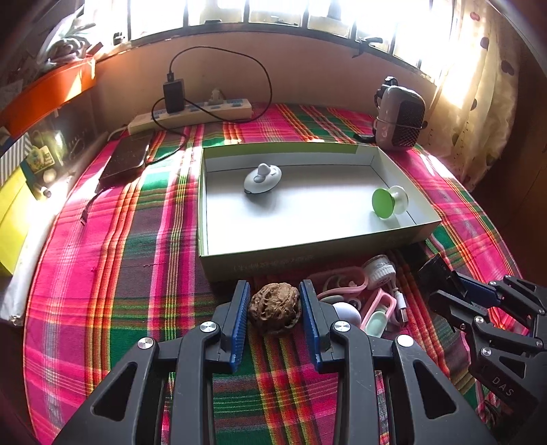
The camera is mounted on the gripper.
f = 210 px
Roughly how far is the pink-and-green plaid cloth at pixel (113, 274) from the white knobbed disc at pixel (262, 177) in the actual scene? Roughly 17.3 centimetres.
Distance of the green-and-white spool at pixel (390, 201) from the lens? Roughly 19.4 centimetres.
I want to know how far the shallow open cardboard box at pixel (219, 264) is from the camera. Roughly 13.7 centimetres.
By what amount is the white knobbed disc at pixel (262, 177) deeper than point (207, 339)? Roughly 13.5 centimetres.
Give me the direct distance from point (211, 288) to the green-and-white spool at pixel (390, 201). Roughly 18.9 centimetres.
